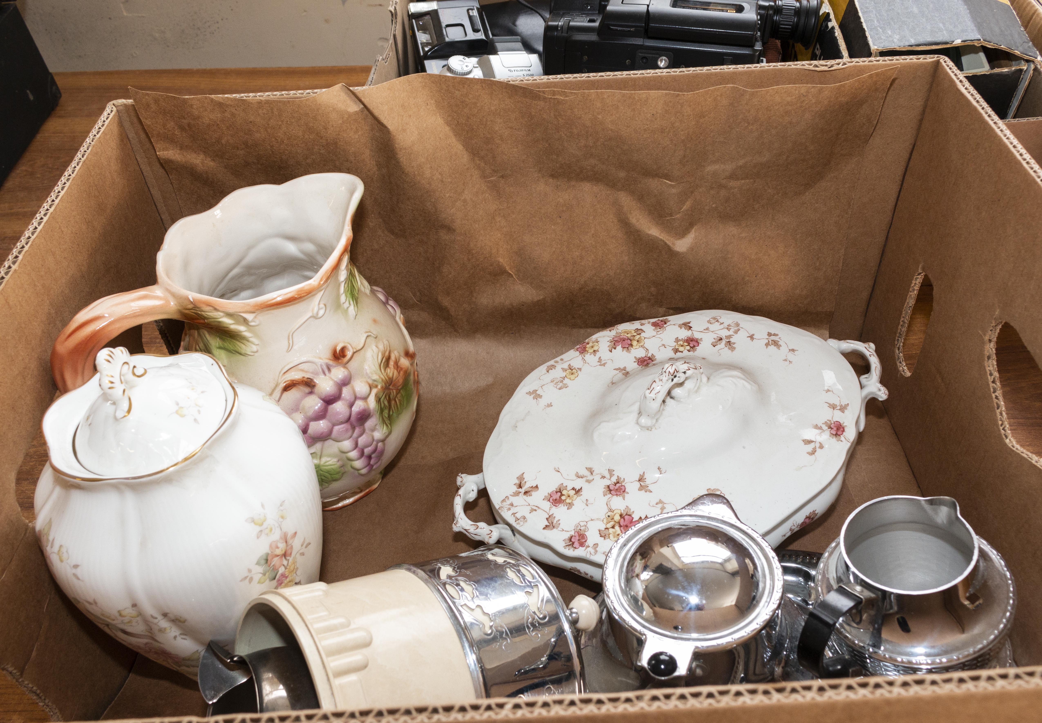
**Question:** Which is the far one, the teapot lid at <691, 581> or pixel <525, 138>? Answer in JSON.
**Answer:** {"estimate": "pixel <525, 138>"}

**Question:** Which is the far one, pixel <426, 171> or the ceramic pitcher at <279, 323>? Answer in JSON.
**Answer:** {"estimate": "pixel <426, 171>"}

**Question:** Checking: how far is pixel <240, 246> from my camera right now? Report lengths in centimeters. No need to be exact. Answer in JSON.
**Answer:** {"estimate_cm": 83}

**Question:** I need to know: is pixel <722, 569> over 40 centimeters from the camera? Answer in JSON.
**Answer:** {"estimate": true}

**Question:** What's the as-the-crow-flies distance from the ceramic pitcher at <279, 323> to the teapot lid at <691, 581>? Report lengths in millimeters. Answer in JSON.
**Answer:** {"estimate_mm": 314}

